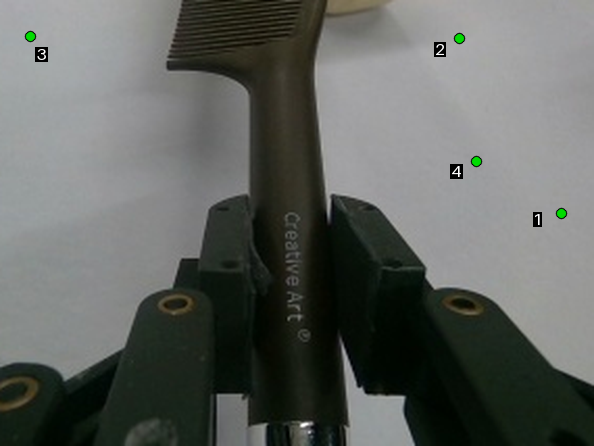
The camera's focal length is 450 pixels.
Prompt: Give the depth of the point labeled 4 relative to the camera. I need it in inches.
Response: 9.8 in

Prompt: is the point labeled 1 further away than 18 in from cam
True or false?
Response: false

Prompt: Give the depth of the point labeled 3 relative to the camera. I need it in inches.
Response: 6.3 in

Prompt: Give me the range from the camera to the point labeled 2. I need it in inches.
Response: 12.4 in

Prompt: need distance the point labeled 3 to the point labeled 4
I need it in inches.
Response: 8.5 in

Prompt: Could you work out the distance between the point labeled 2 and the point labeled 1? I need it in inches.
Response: 5.3 in

